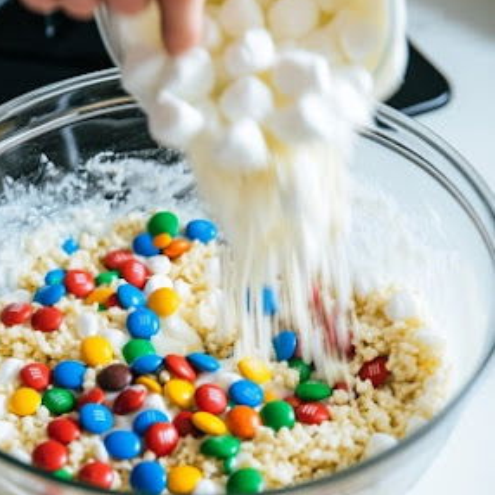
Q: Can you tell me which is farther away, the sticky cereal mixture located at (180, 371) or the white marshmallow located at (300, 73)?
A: sticky cereal mixture
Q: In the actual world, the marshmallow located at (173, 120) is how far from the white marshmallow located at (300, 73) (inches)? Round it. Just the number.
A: 2
